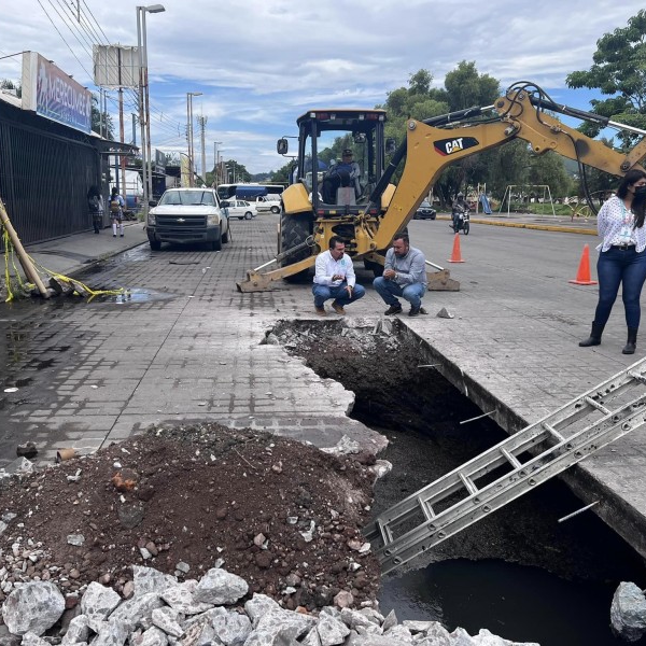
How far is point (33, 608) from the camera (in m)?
2.832
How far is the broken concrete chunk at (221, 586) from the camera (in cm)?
294.3
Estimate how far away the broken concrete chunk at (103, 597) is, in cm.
289.6
